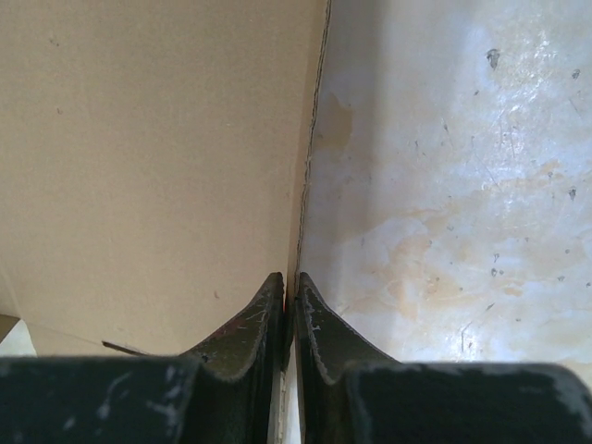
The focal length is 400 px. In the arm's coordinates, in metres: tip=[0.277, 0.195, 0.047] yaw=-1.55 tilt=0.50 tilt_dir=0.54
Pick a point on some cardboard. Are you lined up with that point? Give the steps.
Cardboard: at (110, 117)
Going straight down, the gripper lands at: (309, 241)
Gap right in the picture ~ -0.087 m
Gap up in the picture ~ 0.051 m
Picture right, in the arm's axes = (cos(yaw), sin(yaw)) = (cos(-1.55), sin(-1.55)) = (0.021, -1.000)
Picture up, in the arm's axes = (-sin(yaw), cos(yaw)) = (1.000, 0.021)
Move = gap right * picture right + gap up * picture up = -0.087 * (0.021, -1.000) + 0.051 * (1.000, 0.021) = (0.049, 0.088) m
Target = tip + move = (0.277, 0.195) + (0.049, 0.088) = (0.326, 0.283) m
Distance to move = sqrt(0.049**2 + 0.088**2) = 0.101 m
Lined up (within 0.02 m)? 0.101 >= 0.02, so no
